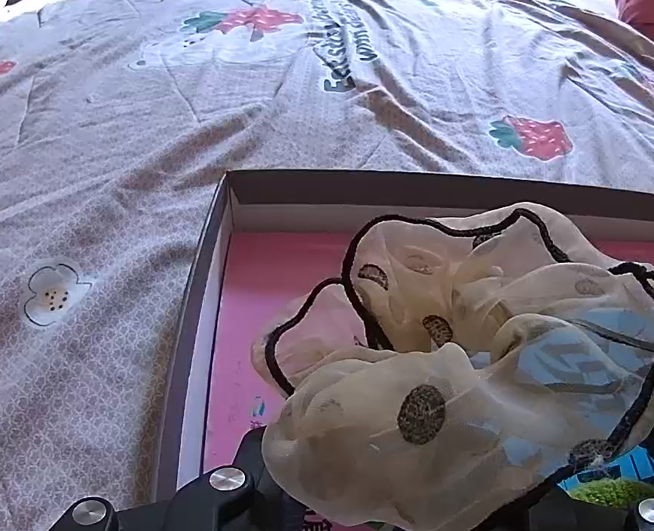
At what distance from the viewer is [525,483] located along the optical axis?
63 millimetres

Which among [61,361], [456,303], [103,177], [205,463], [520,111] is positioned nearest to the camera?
[456,303]

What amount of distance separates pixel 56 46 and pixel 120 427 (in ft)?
1.332

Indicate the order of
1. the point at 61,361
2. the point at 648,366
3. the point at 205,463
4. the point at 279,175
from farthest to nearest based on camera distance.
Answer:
the point at 279,175 → the point at 61,361 → the point at 205,463 → the point at 648,366

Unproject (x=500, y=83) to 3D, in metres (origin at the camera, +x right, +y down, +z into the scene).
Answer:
(0.145, -0.156, 0.356)

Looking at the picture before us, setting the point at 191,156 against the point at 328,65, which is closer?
the point at 191,156

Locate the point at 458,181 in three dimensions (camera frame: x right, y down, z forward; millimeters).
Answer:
(60, -39, 207)

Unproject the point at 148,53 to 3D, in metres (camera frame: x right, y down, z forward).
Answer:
(-0.155, -0.178, 0.346)

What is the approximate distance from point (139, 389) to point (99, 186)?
12.3 centimetres

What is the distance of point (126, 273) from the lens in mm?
186

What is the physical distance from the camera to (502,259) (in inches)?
3.91

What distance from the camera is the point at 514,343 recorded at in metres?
0.077

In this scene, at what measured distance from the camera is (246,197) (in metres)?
0.203

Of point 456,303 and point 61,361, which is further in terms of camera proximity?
point 61,361

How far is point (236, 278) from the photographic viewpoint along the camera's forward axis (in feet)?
0.618

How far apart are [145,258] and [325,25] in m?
0.318

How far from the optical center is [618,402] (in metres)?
0.067

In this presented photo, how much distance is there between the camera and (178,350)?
0.131 meters

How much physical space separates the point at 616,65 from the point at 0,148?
1.976 ft

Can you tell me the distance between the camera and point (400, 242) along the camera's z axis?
0.111m

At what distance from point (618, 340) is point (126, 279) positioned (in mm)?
177

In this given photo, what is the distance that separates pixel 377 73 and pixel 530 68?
168mm

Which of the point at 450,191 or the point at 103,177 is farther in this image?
the point at 103,177
